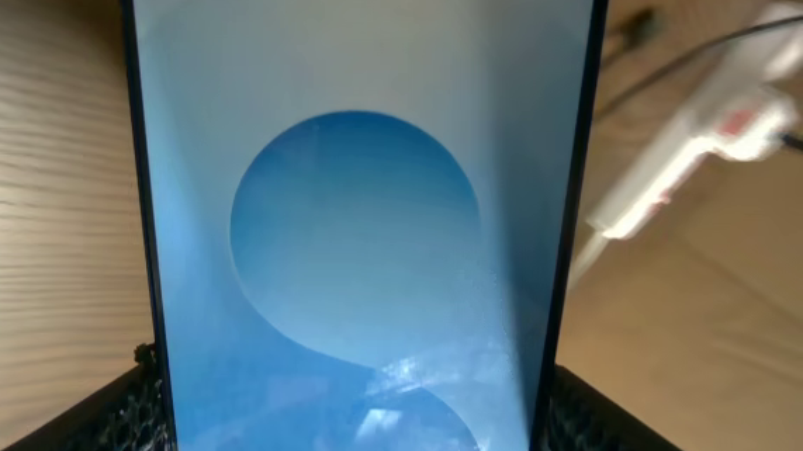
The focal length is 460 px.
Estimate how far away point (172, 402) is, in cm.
8.2
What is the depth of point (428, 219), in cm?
7.6
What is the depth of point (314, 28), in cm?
6.8
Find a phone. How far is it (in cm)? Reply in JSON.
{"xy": [363, 103], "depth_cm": 7.1}
